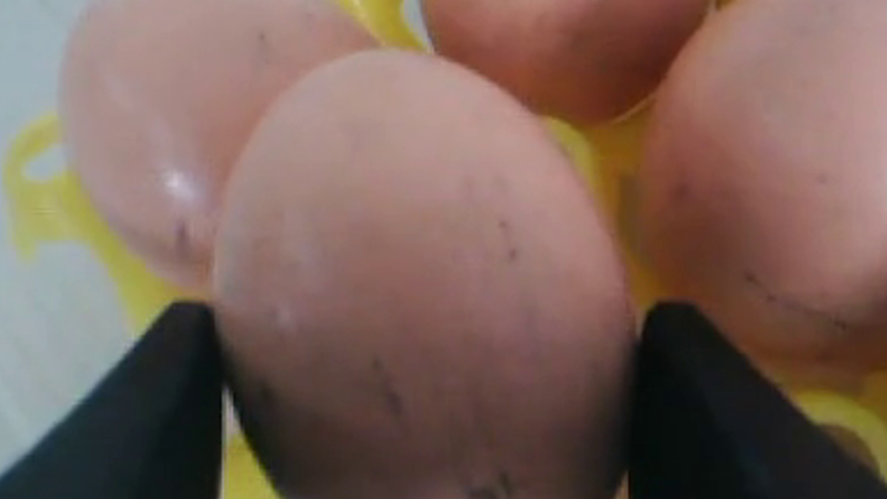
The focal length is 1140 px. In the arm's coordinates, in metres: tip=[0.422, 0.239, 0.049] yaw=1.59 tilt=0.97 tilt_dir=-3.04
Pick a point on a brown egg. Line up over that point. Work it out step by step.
Brown egg: at (416, 234)
Going straight down, the gripper lands at: (432, 383)
Offset right in the image ~ 0.001 m
Offset up in the image ~ 0.003 m
Image right, in the arm's axes = (cos(yaw), sin(yaw)) = (cos(1.59), sin(1.59)) = (-0.019, 1.000)
Image up, in the arm's axes = (-sin(yaw), cos(yaw)) = (-1.000, -0.019)
Move = offset right * image right + offset up * image up = 0.001 * (-0.019, 1.000) + 0.003 * (-1.000, -0.019) = (-0.003, 0.001) m
Target = tip + move = (0.422, 0.239) + (-0.003, 0.001) = (0.419, 0.240) m
Length of the move = sqrt((-0.003)**2 + 0.001**2) = 0.003 m
Lined up already (within 0.02 m)? 0.003 < 0.02, so yes
